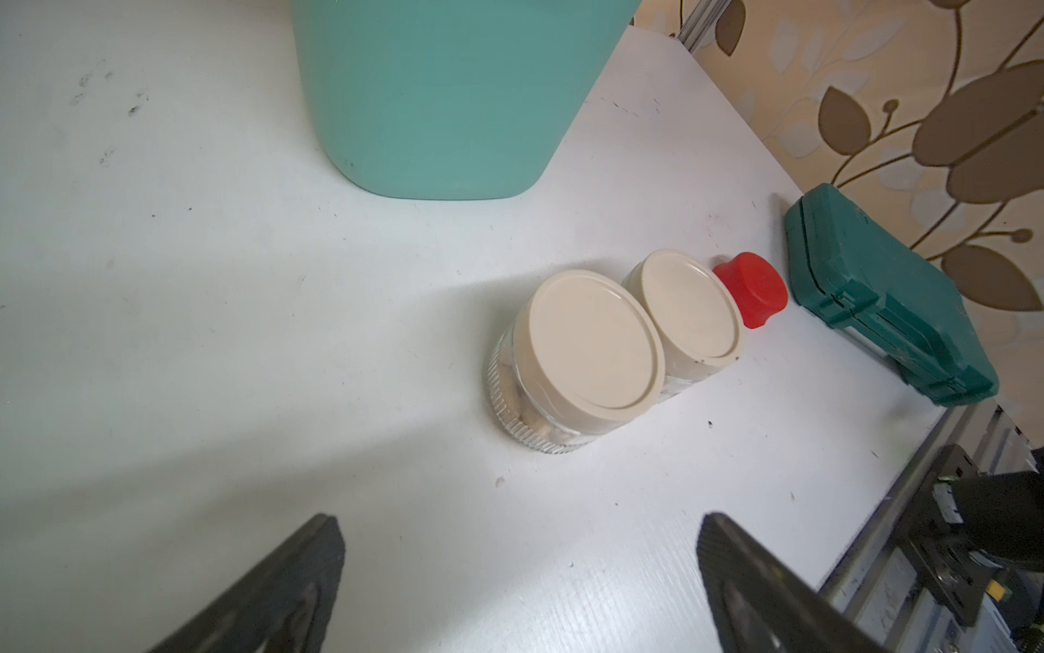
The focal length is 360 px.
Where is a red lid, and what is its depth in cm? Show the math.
Position in the image: (748, 275)
Endpoints: (737, 256), (771, 315)
Span in pixels = √((771 - 737)² + (315 - 256)²) = 68 px
Physical span ≈ 6.2 cm
Distance = focal length · physical span / span in pixels = 360 · 6.2 / 68 = 32.8 cm
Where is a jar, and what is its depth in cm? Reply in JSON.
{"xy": [574, 375], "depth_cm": 17.0}
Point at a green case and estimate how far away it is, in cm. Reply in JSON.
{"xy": [868, 287], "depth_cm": 38.1}
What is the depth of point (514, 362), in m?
0.181
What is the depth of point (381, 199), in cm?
26.1
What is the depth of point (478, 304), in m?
0.251
